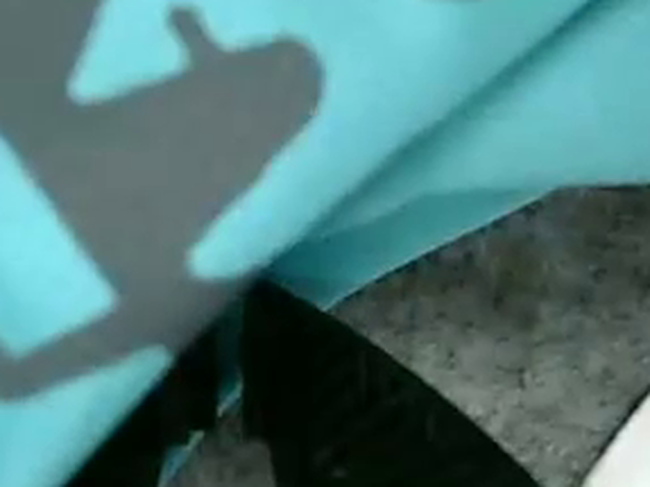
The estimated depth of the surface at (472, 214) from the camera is 0.125 metres.
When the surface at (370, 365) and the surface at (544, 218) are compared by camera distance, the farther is the surface at (544, 218).
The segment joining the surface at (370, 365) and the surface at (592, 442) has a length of 0.042 metres.
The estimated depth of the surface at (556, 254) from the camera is 0.132 metres.
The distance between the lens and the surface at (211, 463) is 0.128 metres.
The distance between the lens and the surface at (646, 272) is 0.135 metres.
